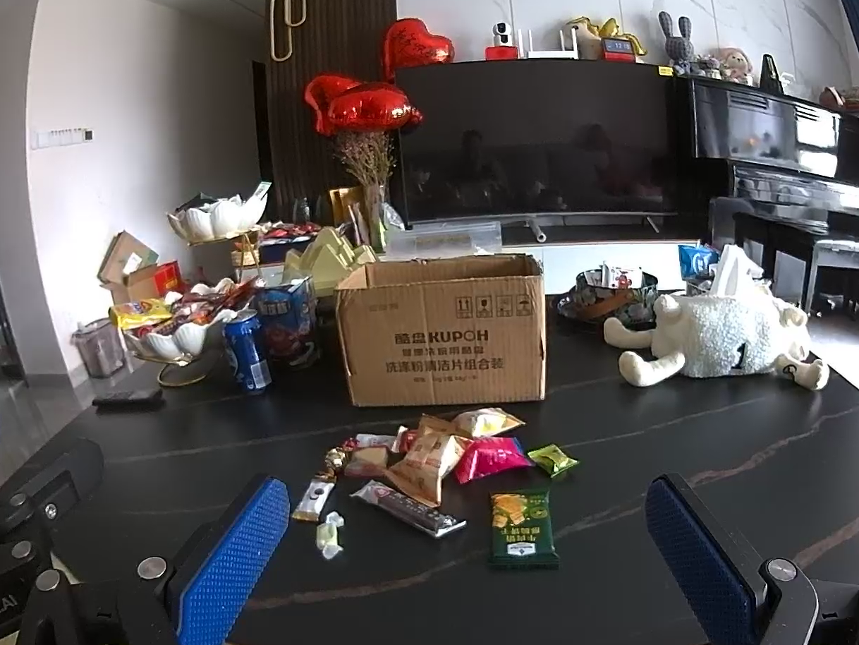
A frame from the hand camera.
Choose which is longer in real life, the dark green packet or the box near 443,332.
The box.

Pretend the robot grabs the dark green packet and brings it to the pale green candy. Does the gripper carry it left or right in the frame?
Left.

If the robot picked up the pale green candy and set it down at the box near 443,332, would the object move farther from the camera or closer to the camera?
Farther.

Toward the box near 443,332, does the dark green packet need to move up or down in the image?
Up.

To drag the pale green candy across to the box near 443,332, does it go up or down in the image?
Up.

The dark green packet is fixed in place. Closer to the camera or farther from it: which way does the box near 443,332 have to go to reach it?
Closer.

